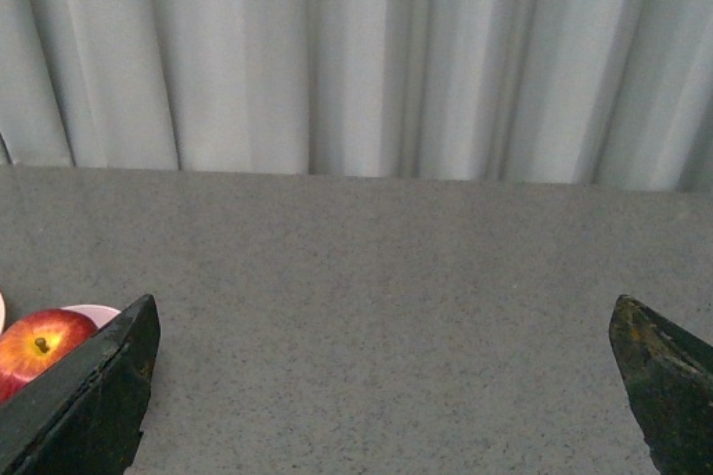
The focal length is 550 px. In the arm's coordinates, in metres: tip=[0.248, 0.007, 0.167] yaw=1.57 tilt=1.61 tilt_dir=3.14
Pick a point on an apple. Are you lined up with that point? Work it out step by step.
Apple: pixel (39, 352)
Where the gripper would land if lowered straight down: below the picture
Error right in the picture ≈ -0.202 m
Error up in the picture ≈ 0.187 m
Picture right, in the arm's axes = (cos(yaw), sin(yaw)) = (cos(1.57), sin(1.57)) = (0.001, 1.000)
Picture up, in the arm's axes = (-sin(yaw), cos(yaw)) = (-1.000, 0.001)
Move = error right × picture right + error up × picture up = -0.202 × (0.001, 1.000) + 0.187 × (-1.000, 0.001) = (-0.187, -0.202) m
Target = tip + move = (0.248, 0.007) + (-0.187, -0.202) = (0.061, -0.195) m
Distance to move = √((-0.187)² + (-0.202)²) = 0.275 m
Lined up (within 0.02 m)? 0.275 ≥ 0.02, so no
